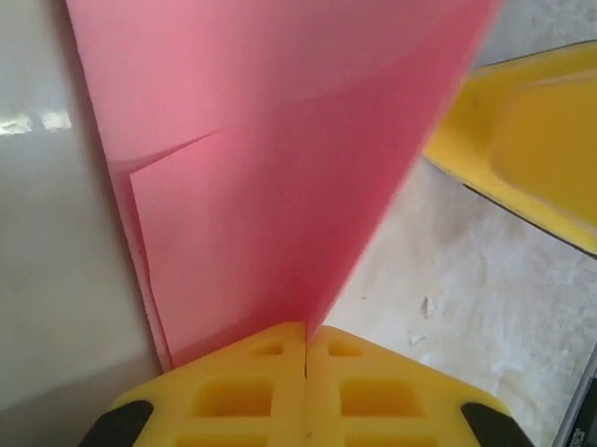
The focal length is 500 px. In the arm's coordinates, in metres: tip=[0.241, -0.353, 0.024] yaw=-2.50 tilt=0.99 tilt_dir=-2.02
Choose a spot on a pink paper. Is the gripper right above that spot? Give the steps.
Pink paper: at (280, 17)
Spot straight below the gripper: (269, 337)
Gap right in the image ≈ 0.002 m
Gap up in the image ≈ 0.063 m
Image right, in the arm's axes = (cos(yaw), sin(yaw)) = (cos(-2.50), sin(-2.50)) = (-0.801, -0.598)
Image up, in the arm's axes = (-sin(yaw), cos(yaw)) = (0.598, -0.801)
Move = gap right · image right + gap up · image up = 0.002 · (-0.801, -0.598) + 0.063 · (0.598, -0.801) = (0.036, -0.052) m
New position = tip + move = (0.241, -0.353) + (0.036, -0.052) = (0.277, -0.405) m
Length of the move = √(0.036² + (-0.052)²) = 0.063 m
Lined up (within 0.02 m)? 0.063 ≥ 0.02, so no
